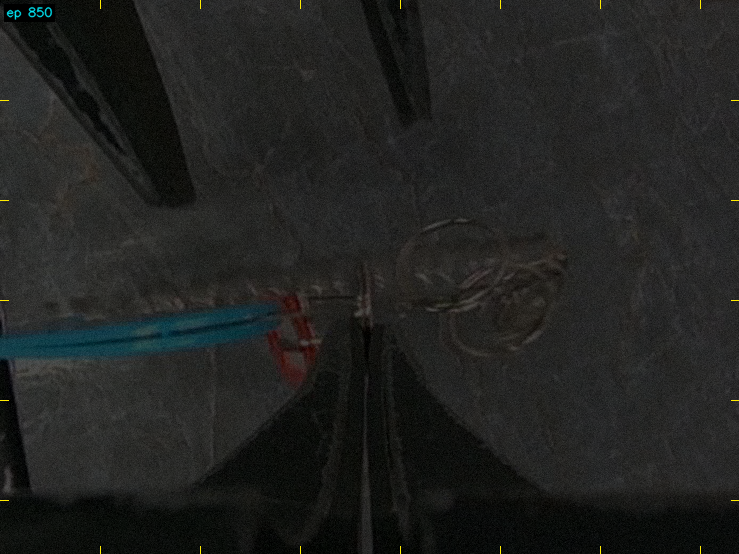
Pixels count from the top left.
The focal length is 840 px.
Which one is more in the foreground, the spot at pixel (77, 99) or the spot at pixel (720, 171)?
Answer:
The spot at pixel (77, 99).
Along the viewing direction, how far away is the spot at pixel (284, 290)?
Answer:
About 0.321 m.
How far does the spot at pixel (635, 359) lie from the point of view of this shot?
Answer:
About 0.350 m.
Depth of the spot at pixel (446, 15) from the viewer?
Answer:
About 0.317 m.
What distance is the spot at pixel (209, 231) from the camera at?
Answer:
About 0.314 m.
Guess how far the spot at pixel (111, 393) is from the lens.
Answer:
About 0.317 m.
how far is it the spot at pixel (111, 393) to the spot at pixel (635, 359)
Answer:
About 0.212 m.
